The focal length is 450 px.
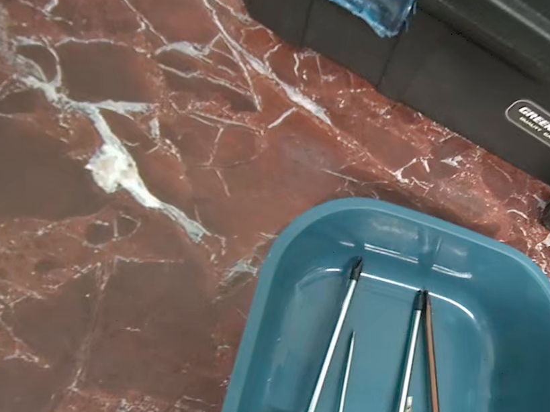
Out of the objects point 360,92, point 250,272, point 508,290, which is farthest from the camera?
point 360,92

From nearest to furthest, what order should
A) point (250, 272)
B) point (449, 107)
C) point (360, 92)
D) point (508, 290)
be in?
1. point (508, 290)
2. point (250, 272)
3. point (449, 107)
4. point (360, 92)

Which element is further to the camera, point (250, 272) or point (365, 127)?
point (365, 127)

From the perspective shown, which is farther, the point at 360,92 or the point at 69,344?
the point at 360,92

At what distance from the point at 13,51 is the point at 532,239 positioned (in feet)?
1.053

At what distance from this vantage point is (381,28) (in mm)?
244

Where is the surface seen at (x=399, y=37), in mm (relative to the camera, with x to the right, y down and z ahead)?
(71, -88, 259)

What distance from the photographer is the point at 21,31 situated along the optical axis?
300 millimetres

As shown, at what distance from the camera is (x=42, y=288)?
0.254m

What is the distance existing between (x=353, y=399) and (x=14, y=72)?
9.29 inches

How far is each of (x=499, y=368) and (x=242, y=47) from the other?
0.246 m

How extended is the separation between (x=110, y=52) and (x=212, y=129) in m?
0.064

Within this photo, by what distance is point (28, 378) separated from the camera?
9.42 inches

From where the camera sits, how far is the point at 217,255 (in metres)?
0.267

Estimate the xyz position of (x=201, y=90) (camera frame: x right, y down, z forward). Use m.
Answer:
(-0.037, -0.060, 0.300)

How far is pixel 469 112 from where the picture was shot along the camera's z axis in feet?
0.922

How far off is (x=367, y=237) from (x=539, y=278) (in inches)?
3.72

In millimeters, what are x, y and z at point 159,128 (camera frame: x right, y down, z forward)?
(-58, -38, 289)

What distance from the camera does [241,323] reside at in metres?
0.255

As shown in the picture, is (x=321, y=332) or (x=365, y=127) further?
(x=365, y=127)

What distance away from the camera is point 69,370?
0.241 meters

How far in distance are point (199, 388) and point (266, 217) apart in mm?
95

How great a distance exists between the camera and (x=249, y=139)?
0.962 feet
